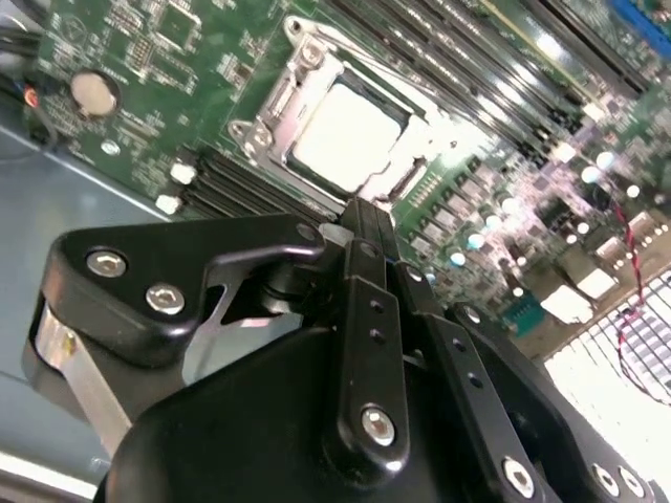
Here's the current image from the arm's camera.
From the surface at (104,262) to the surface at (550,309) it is 0.224 m.
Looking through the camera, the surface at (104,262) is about 0.072 m away.
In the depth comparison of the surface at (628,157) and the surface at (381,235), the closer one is the surface at (381,235).
